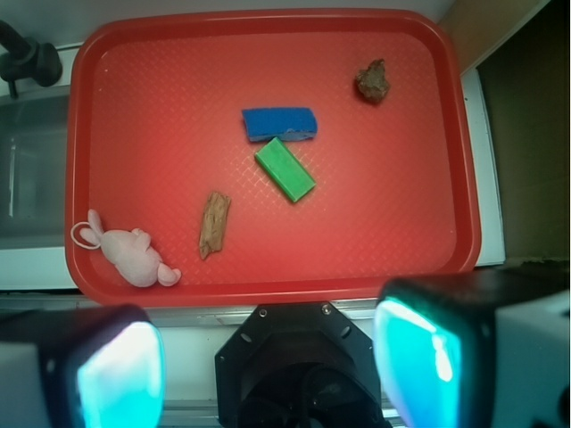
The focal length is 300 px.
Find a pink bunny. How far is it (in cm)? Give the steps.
Location: (128, 250)
Opposite edges: (88, 221), (174, 284)
Size in the image = √((174 - 88)² + (284 - 221)²) = 107 px
True size ≈ 9.9 cm
Depth = focal length · true size / size in the image = 300 · 9.9 / 107 = 27.8 cm
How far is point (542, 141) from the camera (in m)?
0.25
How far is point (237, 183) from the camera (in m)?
0.29
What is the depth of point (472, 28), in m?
0.27
